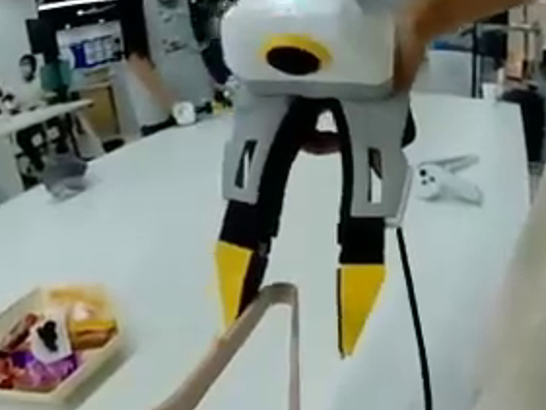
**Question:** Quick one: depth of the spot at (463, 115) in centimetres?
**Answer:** 130.4

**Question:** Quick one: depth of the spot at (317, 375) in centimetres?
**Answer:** 36.9

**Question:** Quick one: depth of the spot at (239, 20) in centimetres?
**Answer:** 15.2

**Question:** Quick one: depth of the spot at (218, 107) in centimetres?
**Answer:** 162.9

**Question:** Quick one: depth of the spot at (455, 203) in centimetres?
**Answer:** 68.6

